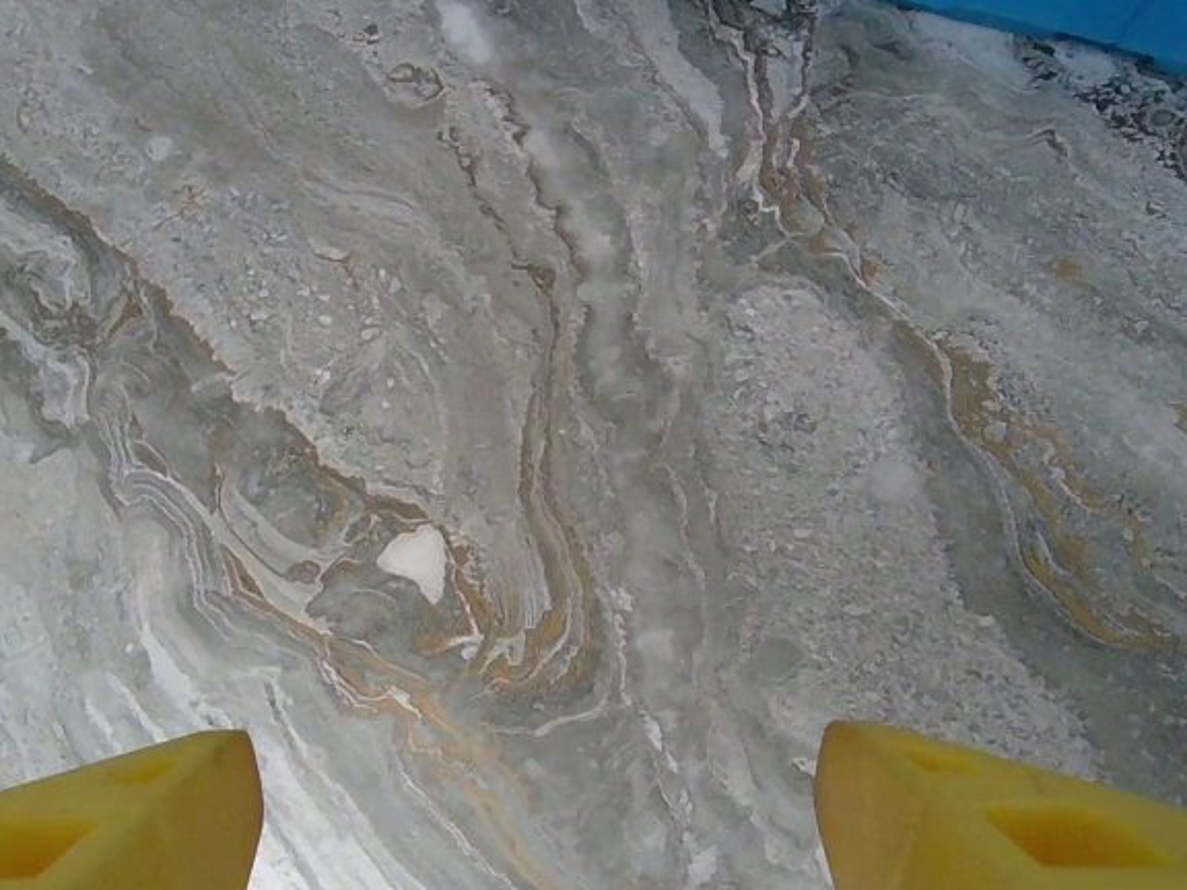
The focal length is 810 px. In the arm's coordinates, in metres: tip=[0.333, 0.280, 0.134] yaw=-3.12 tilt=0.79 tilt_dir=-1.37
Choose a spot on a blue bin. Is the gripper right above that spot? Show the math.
Blue bin: at (1130, 9)
Going straight down, the gripper lands at: (624, 751)
Offset right in the picture ≈ 0.134 m
Offset up in the picture ≈ 0.164 m
Picture right, in the arm's axes = (cos(yaw), sin(yaw)) = (cos(-3.12), sin(-3.12)) = (-1.000, -0.022)
Picture up, in the arm's axes = (-sin(yaw), cos(yaw)) = (0.022, -1.000)
Move = offset right × picture right + offset up × picture up = 0.134 × (-1.000, -0.022) + 0.164 × (0.022, -1.000) = (-0.130, -0.167) m
Target = tip + move = (0.333, 0.280) + (-0.130, -0.167) = (0.203, 0.113) m
Distance to move = √((-0.130)² + (-0.167)²) = 0.212 m
Lined up (within 0.02 m)? 0.212 ≥ 0.02, so no
